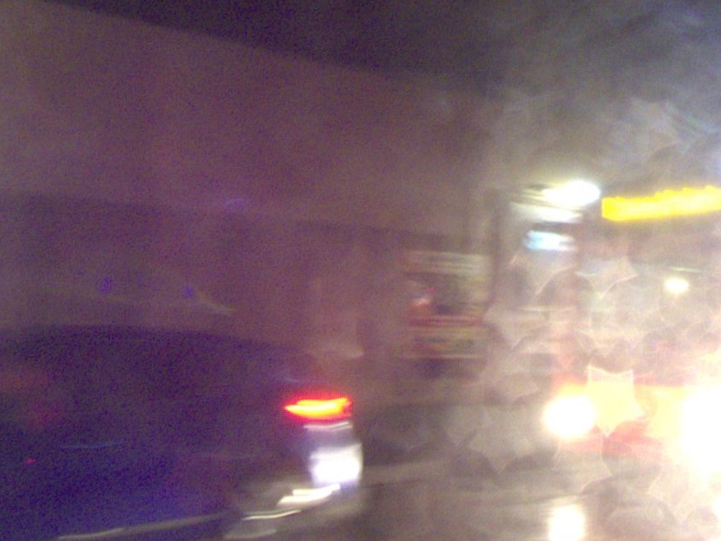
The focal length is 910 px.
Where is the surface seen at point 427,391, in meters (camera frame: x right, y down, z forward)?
(0.98, 1.68, 12.97)

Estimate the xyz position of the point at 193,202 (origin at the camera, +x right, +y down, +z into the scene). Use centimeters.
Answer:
(-194, -78, 1142)

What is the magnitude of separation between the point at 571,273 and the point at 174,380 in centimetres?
475

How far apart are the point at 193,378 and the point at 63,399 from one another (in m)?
0.73

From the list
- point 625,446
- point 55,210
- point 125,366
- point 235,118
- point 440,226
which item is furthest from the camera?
point 440,226

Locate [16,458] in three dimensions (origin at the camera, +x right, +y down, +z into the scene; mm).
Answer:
(-1780, 957, 5089)

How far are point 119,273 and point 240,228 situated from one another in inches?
60.7

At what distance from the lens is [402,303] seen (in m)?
12.8

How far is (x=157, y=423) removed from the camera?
548cm

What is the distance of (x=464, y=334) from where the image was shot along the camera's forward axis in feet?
43.4

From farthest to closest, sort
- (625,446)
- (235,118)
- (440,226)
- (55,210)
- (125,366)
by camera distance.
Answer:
(440,226) → (235,118) → (55,210) → (625,446) → (125,366)

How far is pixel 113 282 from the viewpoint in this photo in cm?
1096

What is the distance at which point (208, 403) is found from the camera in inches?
223

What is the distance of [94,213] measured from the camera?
1089 cm

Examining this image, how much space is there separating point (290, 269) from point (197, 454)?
6497 mm

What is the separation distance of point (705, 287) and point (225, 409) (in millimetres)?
4259

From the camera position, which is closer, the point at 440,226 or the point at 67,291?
the point at 67,291

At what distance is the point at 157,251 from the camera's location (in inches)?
443

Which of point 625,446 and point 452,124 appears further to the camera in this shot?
point 452,124

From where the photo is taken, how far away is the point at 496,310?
44.5ft

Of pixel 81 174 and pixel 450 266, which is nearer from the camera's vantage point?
pixel 81 174

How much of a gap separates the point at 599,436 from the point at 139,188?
5991 mm

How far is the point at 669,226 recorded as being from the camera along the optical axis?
812 cm
